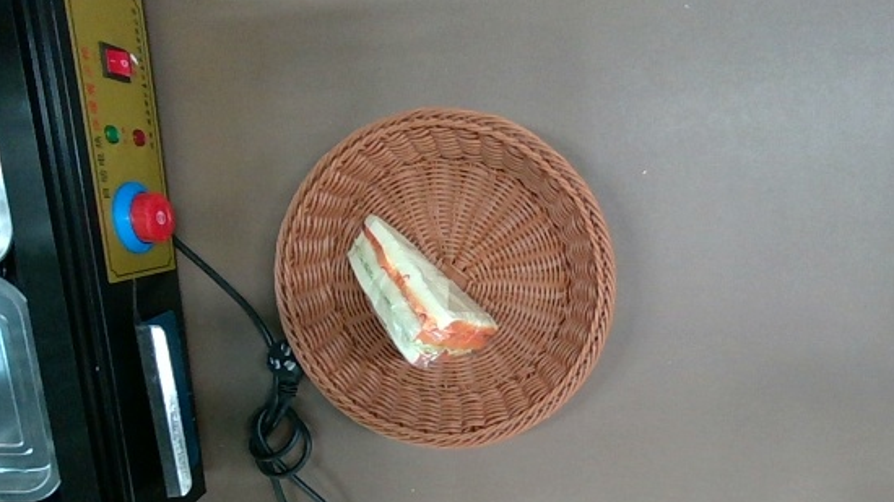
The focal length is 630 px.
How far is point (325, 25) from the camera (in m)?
0.55
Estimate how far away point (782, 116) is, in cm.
55.5
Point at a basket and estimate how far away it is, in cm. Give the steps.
Location: (468, 184)
Edges: (275, 278), (613, 278)
Size in the image = 613 - 275 = 338 px
Actual size ≈ 28.9 cm
Distance from the camera = focal length × actual size / size in the image = 630 × 28.9 / 338 = 53.9 cm
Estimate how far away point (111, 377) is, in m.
0.49
